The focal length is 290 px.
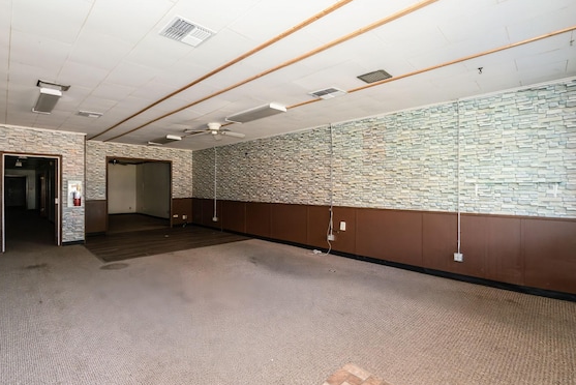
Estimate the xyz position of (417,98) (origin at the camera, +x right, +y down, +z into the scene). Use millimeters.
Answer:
(1986, -1441, 4458)

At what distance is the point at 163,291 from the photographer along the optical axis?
3969 mm

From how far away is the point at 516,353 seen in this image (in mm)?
2523

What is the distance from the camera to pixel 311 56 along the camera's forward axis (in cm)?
301

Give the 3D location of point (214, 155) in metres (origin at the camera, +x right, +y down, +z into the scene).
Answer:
(-2.42, -1.21, 9.51)

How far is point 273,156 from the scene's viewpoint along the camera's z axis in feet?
24.5

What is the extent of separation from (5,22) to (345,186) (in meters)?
5.20

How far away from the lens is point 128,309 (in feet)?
11.1

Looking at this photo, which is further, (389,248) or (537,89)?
(389,248)

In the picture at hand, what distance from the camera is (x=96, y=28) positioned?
249 centimetres

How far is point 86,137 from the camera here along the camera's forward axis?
769 cm

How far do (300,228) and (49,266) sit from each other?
16.1ft

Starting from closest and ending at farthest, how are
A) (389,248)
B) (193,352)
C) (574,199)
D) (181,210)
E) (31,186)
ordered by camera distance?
(193,352) → (574,199) → (389,248) → (181,210) → (31,186)

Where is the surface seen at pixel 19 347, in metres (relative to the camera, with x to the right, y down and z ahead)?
(-2.35, 1.35, 2.55)

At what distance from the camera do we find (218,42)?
8.94 feet

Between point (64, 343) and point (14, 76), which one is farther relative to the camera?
point (14, 76)

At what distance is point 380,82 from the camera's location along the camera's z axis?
3771 millimetres

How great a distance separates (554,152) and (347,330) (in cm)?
350

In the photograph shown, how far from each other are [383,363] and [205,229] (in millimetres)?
8146

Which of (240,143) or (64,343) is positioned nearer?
(64,343)

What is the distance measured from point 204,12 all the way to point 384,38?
5.25 ft

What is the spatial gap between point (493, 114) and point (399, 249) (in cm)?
257

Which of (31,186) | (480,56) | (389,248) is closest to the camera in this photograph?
(480,56)
